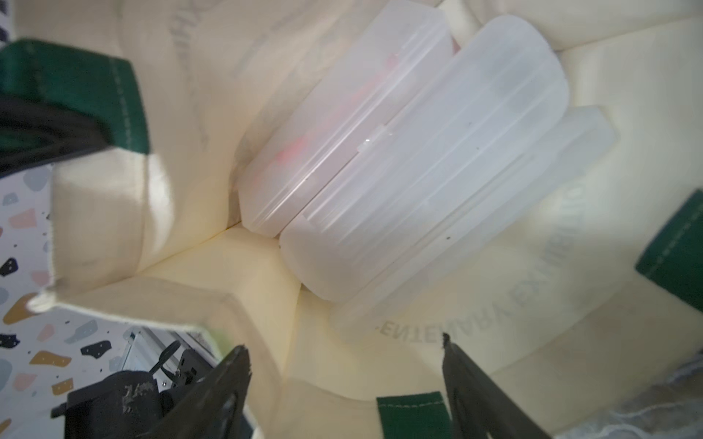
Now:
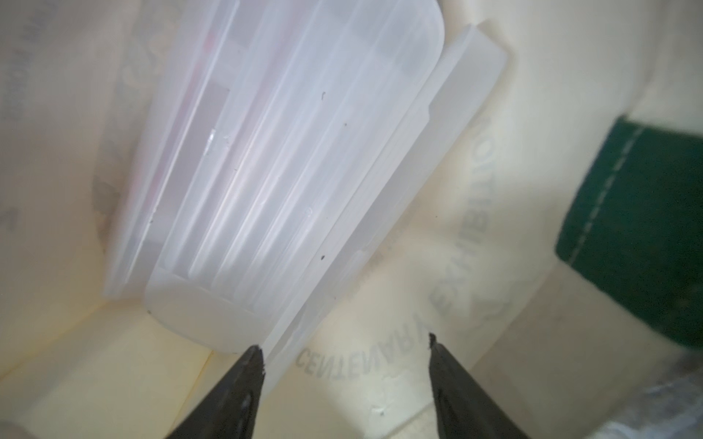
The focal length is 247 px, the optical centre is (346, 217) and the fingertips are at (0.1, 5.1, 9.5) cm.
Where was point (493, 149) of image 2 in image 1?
[584, 195]
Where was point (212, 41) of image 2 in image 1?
[395, 63]
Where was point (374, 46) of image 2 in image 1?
[505, 100]
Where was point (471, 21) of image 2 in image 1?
[581, 104]
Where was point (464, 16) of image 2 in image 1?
[577, 98]
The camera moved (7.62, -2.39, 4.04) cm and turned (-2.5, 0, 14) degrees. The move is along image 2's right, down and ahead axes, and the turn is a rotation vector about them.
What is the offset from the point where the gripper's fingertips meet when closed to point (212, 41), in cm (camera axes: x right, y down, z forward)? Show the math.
In image 1: (395, 63)
Lens distortion: small
With the camera's turn undone = (395, 63) rotated by (2.5, 0, -14) degrees = (355, 40)
Shift in x = 355 - 212 = 143 px
Pixels from centre = 355 - 346 = 9 px
Depth = (focal length · move right - pixels from centre · move ahead) / shift = (247 · 7.62 - 9 · 4.04) / 143 = (1882.14 - 36.36) / 143 = 1845.78 / 143 = 12.9 cm
Right of the camera ≈ -7.0 cm
Down from the camera ≈ -8.6 cm
From the fingertips = (right, down, depth) - fingertips = (-7.0, -8.6, 12.9) - (0.1, 5.1, 9.5) = (-7.1, -13.7, 3.4) cm
Is that point where the fingertips would close? no
